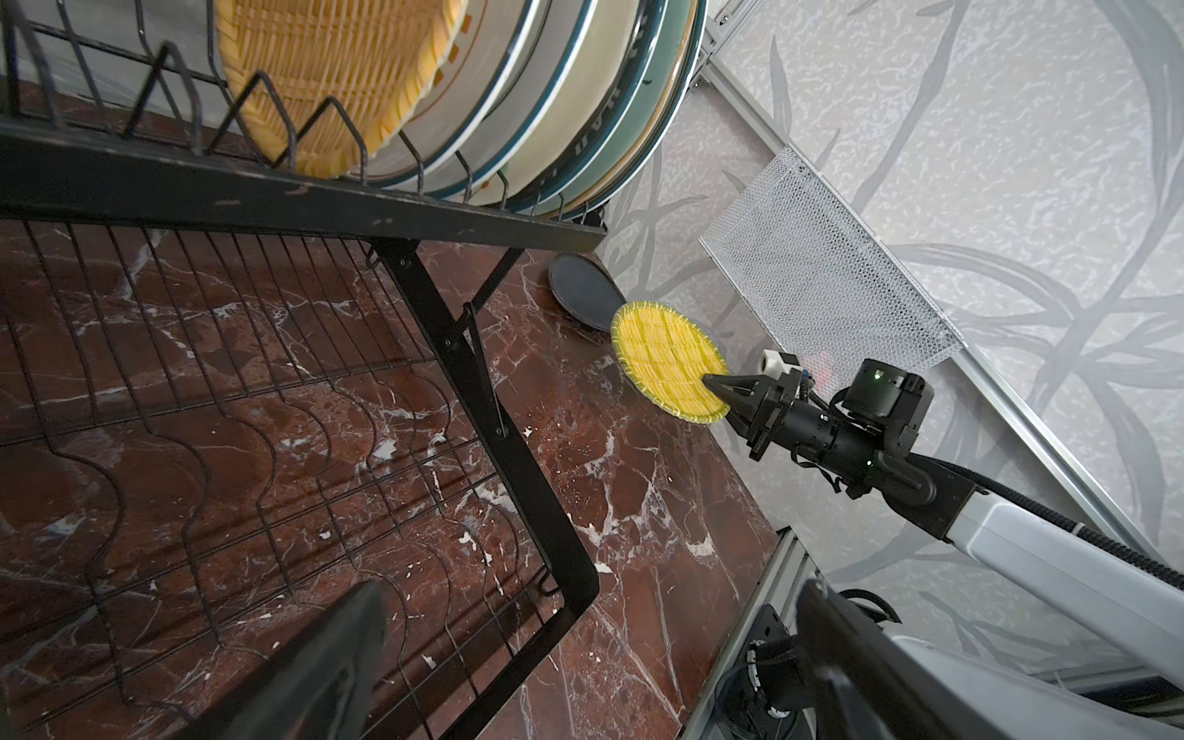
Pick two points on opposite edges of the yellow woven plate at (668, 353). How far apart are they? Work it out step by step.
True span: about 18.1 cm
Edges: (618, 309), (725, 415)
Span in pixels = sqrt((725 - 618)^2 + (415 - 309)^2) = 151 px
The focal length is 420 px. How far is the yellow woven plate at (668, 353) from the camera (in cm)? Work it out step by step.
Depth = focal length * true span / span in pixels = 420 * 18.1 / 151 = 50.3 cm
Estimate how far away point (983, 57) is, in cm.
55.3
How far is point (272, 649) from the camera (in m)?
0.249
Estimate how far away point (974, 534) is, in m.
0.361
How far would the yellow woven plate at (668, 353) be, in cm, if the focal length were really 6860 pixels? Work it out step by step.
Depth = focal length * true span / span in pixels = 6860 * 18.1 / 151 = 822.3 cm
